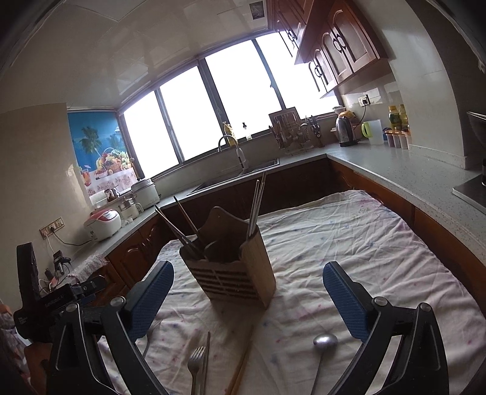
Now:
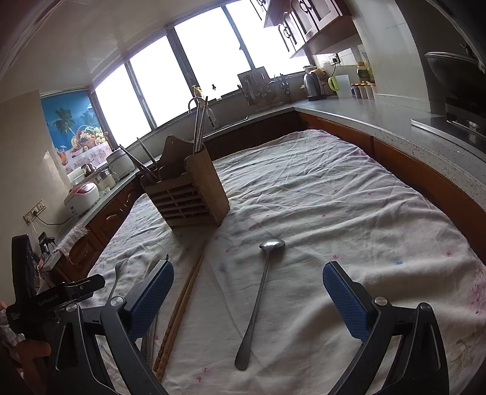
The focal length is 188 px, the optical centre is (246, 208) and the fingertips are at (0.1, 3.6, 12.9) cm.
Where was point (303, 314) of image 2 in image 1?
out of view
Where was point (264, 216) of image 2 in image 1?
[316, 306]
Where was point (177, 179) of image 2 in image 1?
[227, 264]
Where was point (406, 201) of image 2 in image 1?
[446, 292]
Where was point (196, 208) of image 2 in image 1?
[244, 292]
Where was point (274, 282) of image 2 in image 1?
[326, 378]
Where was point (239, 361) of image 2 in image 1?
out of view
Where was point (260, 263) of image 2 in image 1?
[312, 359]
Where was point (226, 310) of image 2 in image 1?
out of view
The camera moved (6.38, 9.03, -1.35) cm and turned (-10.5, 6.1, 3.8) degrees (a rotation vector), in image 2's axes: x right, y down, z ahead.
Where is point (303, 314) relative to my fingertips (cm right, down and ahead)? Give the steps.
In image 1: out of view, so can't triangulate
Estimated depth ≈ 15.5 cm
Right of the camera ≈ 5.5 cm
Down from the camera ≈ 10.3 cm
From the fingertips = (right, down, depth) - fingertips = (5.5, 10.3, 15.5) - (0.1, 3.6, 12.9) = (5.4, 6.7, 2.6) cm
Between the fingers? no
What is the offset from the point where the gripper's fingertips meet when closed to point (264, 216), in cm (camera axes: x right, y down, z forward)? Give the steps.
In image 1: (316, 306)
Lens distortion: too large to triangulate
Estimated depth ≈ 31.7 cm
Right of the camera = (x - centre x) * depth / focal length = (264 - 246) * 31.7 / 188 = 3.0 cm
Down from the camera = (y - centre y) * depth / focal length = (216 - 208) * 31.7 / 188 = 1.3 cm
From the fingertips = (right, down, depth) - fingertips = (3.0, 1.3, 31.7) - (0.1, 3.6, 12.9) = (2.9, -2.3, 18.8) cm
Between the fingers? no
